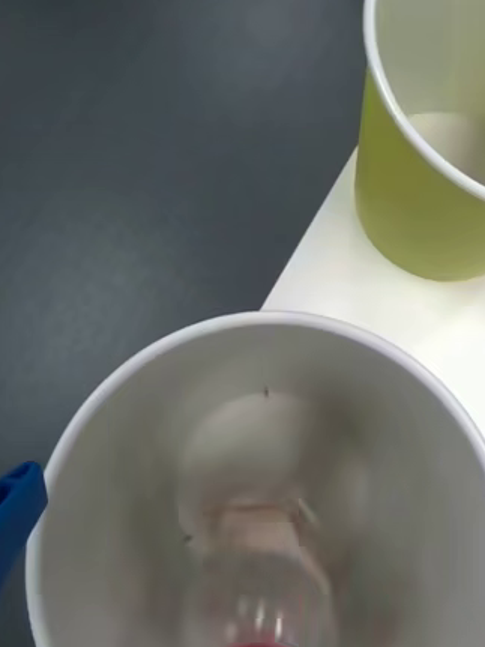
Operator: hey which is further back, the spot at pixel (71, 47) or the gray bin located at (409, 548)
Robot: the spot at pixel (71, 47)
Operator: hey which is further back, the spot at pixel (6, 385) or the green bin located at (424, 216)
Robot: the spot at pixel (6, 385)
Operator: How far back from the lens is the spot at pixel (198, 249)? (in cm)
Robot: 133.0 cm
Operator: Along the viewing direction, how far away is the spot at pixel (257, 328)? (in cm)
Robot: 27.5 cm
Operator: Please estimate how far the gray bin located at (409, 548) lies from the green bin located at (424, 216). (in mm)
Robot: 200 mm
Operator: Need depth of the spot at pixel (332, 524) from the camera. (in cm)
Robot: 44.5 cm
